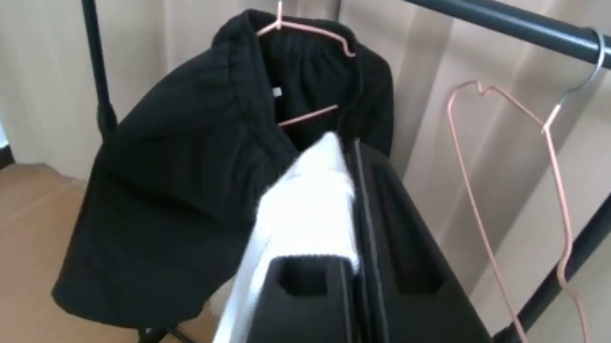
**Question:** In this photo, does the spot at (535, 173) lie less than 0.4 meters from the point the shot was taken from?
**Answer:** no

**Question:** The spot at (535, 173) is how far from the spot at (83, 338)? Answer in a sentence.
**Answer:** The estimated distance from the spot at (535, 173) to the spot at (83, 338) is 1.33 meters.

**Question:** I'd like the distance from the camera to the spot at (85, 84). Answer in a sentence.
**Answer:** The camera is separated from the spot at (85, 84) by 1.33 meters.

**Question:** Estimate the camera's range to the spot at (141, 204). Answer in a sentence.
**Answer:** Along the camera's viewing axis, the spot at (141, 204) is 0.58 meters out.

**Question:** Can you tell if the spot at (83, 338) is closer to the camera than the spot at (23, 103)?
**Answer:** yes

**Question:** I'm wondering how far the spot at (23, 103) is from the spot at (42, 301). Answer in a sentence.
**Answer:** A straight line from the spot at (42, 301) to the spot at (23, 103) would be 0.74 meters long.

